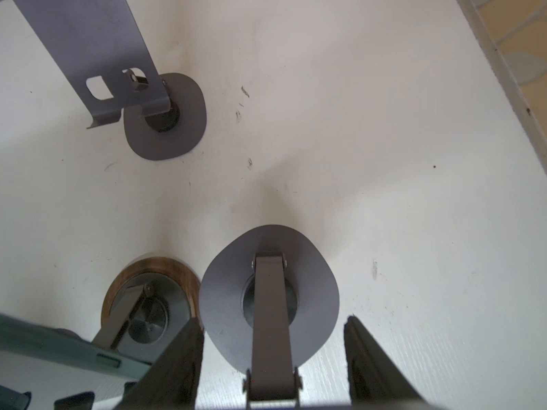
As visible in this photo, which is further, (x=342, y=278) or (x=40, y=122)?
(x=40, y=122)

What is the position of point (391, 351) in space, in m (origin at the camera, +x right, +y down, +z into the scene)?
(0.098, 0.113, 0.194)

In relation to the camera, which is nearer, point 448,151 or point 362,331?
point 362,331

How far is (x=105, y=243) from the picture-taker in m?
0.212

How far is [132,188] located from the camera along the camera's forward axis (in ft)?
0.709

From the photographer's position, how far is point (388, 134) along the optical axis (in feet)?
0.699

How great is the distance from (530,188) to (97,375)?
33.2cm

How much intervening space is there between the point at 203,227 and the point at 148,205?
0.057m

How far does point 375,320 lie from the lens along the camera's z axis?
0.197m

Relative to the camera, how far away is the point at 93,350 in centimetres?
9.9

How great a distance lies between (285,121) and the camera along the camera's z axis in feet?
0.714

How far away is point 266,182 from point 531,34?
30.6cm

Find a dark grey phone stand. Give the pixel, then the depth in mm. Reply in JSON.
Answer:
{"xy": [232, 283], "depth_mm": 144}

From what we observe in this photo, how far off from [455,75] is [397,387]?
0.855 ft

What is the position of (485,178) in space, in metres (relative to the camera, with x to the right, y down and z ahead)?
(0.187, -0.022, 0.206)

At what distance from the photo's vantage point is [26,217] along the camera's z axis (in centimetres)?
21.6

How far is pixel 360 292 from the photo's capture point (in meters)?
0.200

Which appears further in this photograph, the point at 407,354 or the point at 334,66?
the point at 334,66
